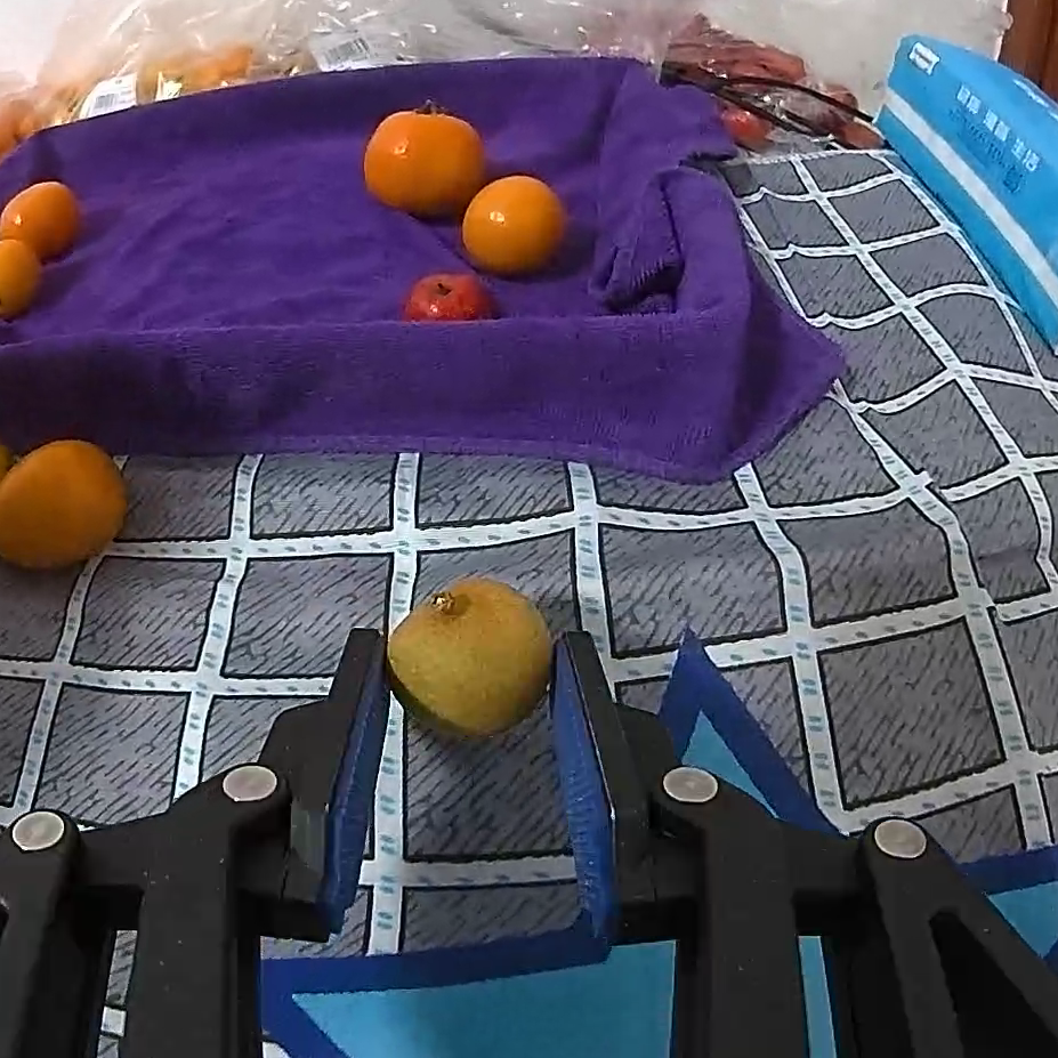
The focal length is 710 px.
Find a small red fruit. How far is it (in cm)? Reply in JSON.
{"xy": [446, 296], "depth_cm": 18.7}
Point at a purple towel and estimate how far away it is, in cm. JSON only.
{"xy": [225, 301], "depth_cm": 22.5}
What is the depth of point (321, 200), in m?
0.265
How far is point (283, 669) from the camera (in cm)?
14.2
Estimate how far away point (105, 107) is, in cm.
34.6
